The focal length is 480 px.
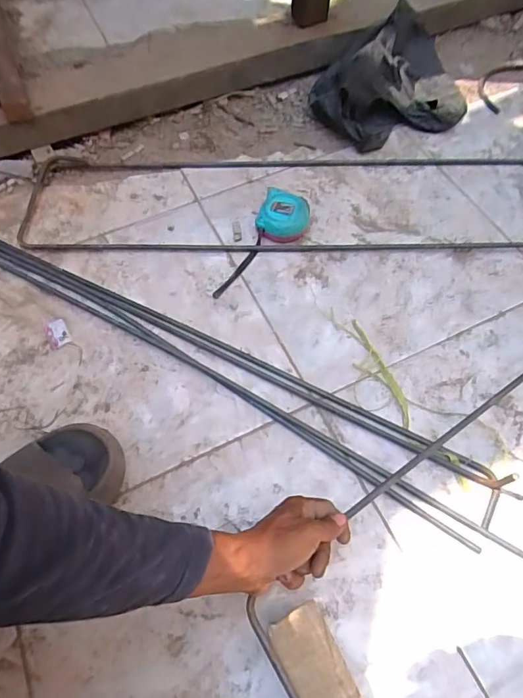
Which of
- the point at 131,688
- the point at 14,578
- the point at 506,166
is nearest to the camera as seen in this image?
the point at 14,578

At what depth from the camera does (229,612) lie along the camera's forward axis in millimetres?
502

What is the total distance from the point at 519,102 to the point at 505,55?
0.17 m

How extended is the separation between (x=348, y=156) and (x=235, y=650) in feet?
2.45

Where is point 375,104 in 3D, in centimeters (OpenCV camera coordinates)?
(20.2, -43.2, 84.0)

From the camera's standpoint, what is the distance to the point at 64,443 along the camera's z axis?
0.55 m

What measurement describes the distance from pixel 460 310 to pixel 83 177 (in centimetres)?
67.4

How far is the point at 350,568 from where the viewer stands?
52.1cm

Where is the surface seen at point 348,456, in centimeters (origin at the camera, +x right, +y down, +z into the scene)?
(10.5, 13.0, 57.7)

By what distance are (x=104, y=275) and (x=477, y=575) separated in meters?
0.62

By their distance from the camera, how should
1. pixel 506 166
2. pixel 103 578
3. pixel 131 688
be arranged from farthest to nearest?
pixel 506 166 → pixel 131 688 → pixel 103 578

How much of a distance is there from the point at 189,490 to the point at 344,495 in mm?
181

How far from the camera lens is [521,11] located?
40.92 inches

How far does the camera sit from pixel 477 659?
1.592ft

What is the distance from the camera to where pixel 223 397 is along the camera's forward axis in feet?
2.02

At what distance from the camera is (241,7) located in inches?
41.59

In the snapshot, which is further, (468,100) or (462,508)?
(468,100)

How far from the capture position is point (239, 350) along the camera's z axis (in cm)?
64.9

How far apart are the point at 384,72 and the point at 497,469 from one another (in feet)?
2.25

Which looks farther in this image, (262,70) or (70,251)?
(262,70)

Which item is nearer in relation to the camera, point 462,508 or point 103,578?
point 103,578

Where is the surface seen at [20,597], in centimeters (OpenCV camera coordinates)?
(-15.1, 15.5, 30.0)

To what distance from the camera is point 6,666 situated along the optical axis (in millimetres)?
488
